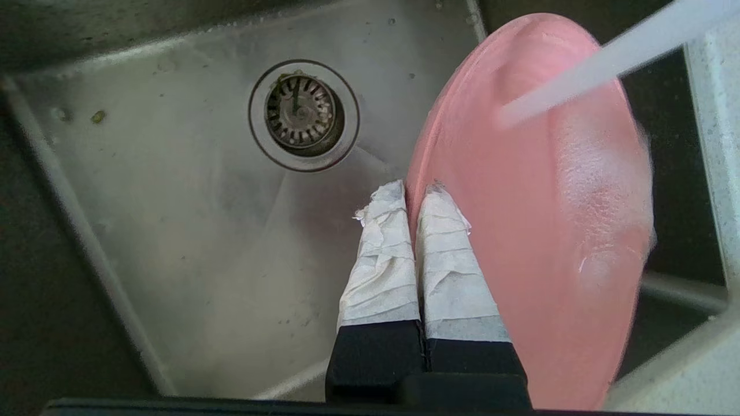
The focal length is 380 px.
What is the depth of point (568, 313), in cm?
19.0
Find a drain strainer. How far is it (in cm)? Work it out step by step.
Location: (304, 123)
Endpoints: (303, 60), (303, 170)
Size in pixels = 170 - 60 = 110 px
Physical size ~ 11.8 cm
Distance = focal length * physical size / size in pixels = 380 * 11.8 / 110 = 40.8 cm
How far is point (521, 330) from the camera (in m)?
0.178
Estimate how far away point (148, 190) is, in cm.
36.6
